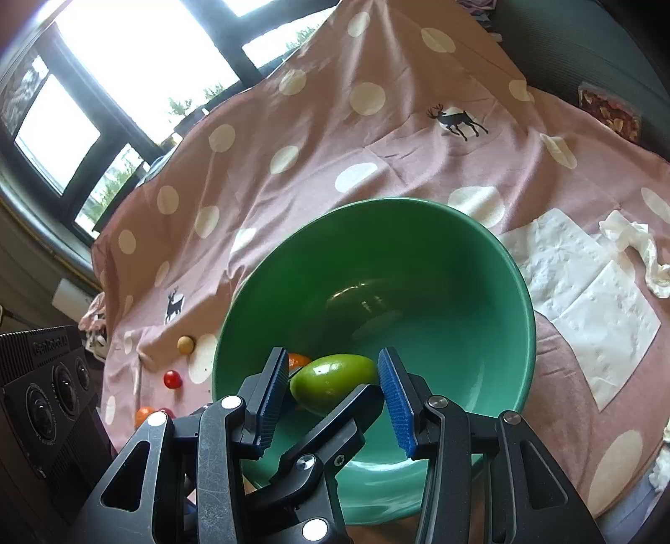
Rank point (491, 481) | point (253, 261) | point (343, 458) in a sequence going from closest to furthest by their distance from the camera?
point (491, 481), point (343, 458), point (253, 261)

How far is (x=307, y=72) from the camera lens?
39.2 cm

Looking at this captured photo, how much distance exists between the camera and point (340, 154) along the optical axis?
15.56 inches

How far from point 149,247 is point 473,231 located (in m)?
0.69

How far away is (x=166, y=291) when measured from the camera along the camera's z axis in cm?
46.1

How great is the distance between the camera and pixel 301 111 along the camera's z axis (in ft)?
1.38

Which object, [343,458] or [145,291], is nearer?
[343,458]

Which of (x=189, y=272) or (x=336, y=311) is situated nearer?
(x=336, y=311)

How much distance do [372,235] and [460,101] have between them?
1.107ft

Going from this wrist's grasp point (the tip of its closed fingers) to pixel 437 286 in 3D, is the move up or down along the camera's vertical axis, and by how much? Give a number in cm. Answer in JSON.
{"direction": "up", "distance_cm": 3.8}

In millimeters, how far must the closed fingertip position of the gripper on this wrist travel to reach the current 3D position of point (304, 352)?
96

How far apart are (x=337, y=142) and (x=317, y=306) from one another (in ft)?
1.06

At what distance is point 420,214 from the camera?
6.27 inches

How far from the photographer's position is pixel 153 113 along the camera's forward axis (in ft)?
2.59

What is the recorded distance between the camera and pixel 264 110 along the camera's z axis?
43.9 cm

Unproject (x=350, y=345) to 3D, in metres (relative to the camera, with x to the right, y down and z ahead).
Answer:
(0.013, 0.048, 0.211)

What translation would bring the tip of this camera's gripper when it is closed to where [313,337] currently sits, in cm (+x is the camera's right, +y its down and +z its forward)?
(-2.0, 0.7, 9.5)

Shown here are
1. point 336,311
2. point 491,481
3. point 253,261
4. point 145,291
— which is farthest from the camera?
point 145,291

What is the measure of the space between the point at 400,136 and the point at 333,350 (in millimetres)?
341

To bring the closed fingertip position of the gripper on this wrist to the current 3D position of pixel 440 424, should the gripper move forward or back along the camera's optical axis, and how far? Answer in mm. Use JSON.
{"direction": "back", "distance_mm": 63}

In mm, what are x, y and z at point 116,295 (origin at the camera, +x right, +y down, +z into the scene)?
(-645, 24, 565)

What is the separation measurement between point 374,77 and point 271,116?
8.76 inches

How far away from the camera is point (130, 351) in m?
0.42

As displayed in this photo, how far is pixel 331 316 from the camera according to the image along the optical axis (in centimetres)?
22.6

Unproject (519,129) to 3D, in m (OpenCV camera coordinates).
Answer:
(0.283, -0.240, 0.261)

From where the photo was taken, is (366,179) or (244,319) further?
(366,179)

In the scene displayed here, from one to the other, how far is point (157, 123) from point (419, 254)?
1.36 meters
